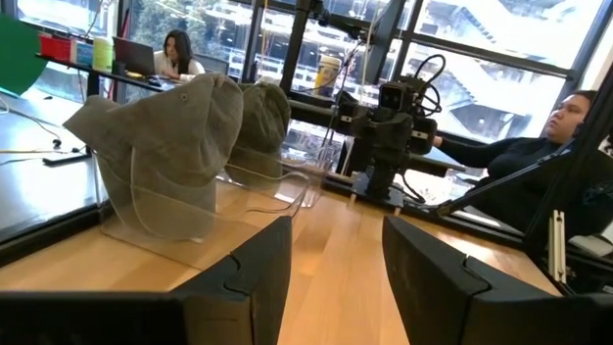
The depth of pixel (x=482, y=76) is 315.9 centimetres.
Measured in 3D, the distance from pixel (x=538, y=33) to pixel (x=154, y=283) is 378.9 centimetres.
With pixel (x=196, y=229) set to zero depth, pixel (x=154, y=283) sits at -9.1 centimetres.
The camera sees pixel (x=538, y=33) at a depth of 294.9 centimetres.
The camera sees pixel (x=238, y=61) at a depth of 368.2 centimetres.
